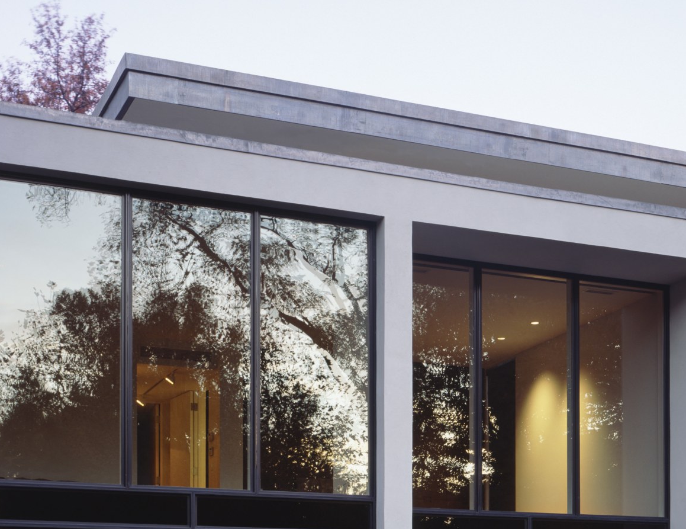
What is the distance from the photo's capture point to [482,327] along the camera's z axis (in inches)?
497

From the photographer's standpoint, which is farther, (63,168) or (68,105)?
(68,105)

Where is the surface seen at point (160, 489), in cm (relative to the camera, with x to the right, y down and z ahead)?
(-152, 188, 1068)

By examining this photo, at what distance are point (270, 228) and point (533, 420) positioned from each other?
336cm

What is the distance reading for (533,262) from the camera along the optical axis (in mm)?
12902

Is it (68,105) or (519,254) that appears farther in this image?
(68,105)

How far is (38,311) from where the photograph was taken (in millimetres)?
10627

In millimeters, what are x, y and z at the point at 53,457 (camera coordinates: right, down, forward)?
(-2332, 1563, 10446)

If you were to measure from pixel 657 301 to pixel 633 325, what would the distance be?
0.41 meters

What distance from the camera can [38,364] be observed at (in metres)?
10.5

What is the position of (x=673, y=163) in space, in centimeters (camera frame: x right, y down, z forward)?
(420, -129, 1597)

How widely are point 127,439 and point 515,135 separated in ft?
22.1

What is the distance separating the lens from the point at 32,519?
403 inches

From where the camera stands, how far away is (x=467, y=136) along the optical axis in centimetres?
1511

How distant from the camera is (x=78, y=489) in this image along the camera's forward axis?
34.2ft

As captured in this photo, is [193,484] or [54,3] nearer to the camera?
[193,484]

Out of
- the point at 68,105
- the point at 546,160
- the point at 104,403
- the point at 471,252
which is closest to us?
the point at 104,403

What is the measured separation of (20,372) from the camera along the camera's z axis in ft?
34.4

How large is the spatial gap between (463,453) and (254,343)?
2468mm

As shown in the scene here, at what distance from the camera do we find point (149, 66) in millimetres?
13734

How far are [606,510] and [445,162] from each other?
4.61 m

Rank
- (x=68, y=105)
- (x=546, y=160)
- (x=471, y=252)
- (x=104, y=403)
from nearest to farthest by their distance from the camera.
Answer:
(x=104, y=403) → (x=471, y=252) → (x=546, y=160) → (x=68, y=105)

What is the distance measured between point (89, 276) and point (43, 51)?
19394 millimetres
